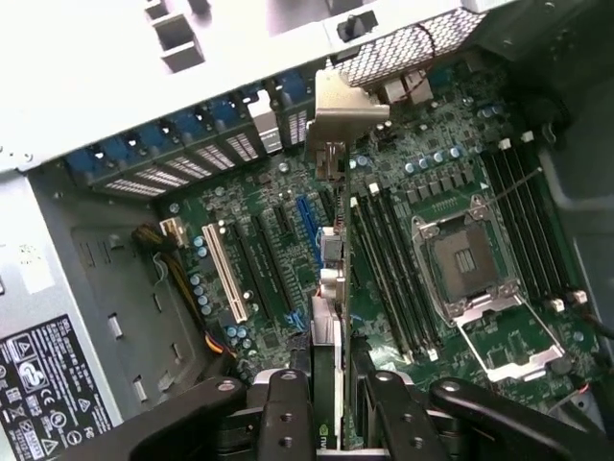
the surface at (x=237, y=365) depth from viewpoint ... 32.2 cm.
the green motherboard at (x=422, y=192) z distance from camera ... 31.8 cm.
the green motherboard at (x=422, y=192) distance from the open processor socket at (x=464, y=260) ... 7.1 cm.
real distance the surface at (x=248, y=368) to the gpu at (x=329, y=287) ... 21.0 cm.
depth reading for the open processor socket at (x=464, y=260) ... 32.7 cm.
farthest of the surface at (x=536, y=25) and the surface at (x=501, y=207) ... The surface at (x=501, y=207).
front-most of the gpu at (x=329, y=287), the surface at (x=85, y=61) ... The gpu at (x=329, y=287).
